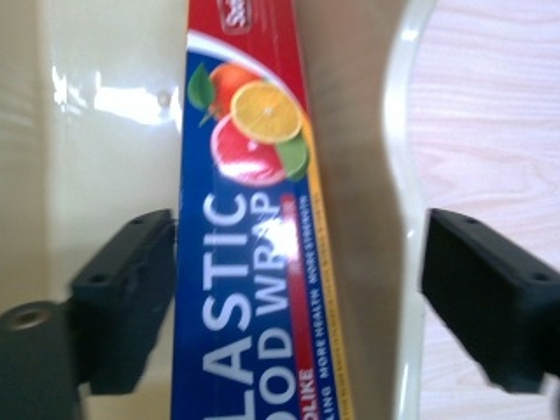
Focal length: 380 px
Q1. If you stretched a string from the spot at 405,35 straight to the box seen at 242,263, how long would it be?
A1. Best guess: 9.1 cm.

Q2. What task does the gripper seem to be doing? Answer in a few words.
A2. Reaching into a bin to pick an item

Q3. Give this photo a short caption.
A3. Gripper above a food wrap box in a bin

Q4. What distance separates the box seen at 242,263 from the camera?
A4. The camera is 12.1 cm from the box seen at 242,263.

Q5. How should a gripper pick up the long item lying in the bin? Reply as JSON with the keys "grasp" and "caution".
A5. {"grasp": "close the jaws across its narrow width, near the middle of its length", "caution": "squeeze gently so the carton isn't crushed, and keep the jaws clear of the bin wall"}

